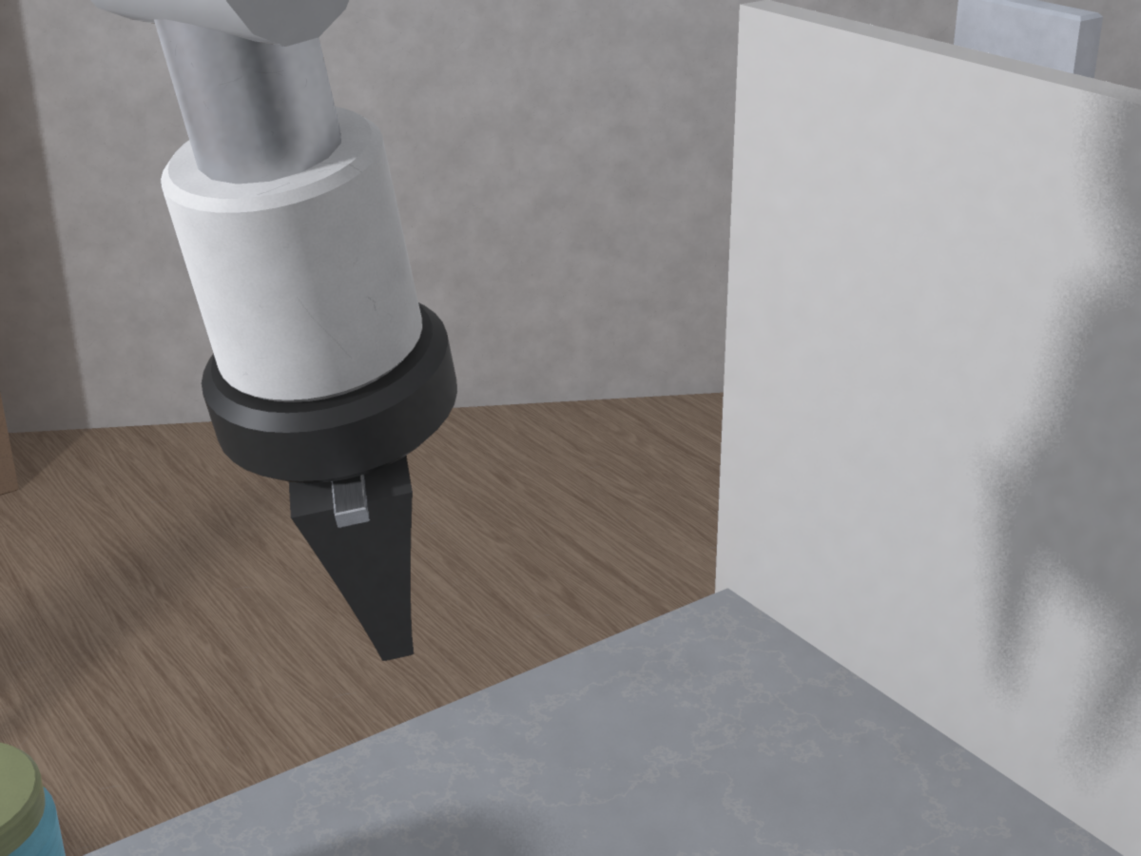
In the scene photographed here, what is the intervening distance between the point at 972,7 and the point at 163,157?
1492mm

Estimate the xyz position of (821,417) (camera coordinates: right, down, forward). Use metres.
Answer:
(0.140, -0.006, 0.864)

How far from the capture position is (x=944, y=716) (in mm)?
846

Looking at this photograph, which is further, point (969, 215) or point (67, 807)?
point (67, 807)

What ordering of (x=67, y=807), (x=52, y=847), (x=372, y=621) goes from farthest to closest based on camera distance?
(x=67, y=807)
(x=52, y=847)
(x=372, y=621)

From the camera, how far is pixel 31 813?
615 millimetres

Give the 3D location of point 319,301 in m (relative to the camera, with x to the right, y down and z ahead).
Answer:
(-0.077, -0.039, 0.474)

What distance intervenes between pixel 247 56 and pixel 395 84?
7.368 ft

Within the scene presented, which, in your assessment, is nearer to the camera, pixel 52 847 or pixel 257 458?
pixel 257 458

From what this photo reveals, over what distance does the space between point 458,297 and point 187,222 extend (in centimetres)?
235.3

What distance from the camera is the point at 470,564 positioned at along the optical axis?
2.410m

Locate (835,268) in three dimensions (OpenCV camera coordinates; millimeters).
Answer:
(141, -85, 822)

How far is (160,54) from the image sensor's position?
255.7 centimetres

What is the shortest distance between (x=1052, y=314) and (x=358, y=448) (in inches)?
14.32

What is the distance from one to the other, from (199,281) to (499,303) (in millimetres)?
2351

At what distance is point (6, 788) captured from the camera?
0.621m

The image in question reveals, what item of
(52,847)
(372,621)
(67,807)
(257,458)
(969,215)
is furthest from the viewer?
(67,807)

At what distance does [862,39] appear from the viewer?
2.500 feet

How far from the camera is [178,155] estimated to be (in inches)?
19.07

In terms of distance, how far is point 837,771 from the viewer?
0.822 m

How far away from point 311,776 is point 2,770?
0.217 meters

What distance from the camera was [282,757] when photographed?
6.539 ft
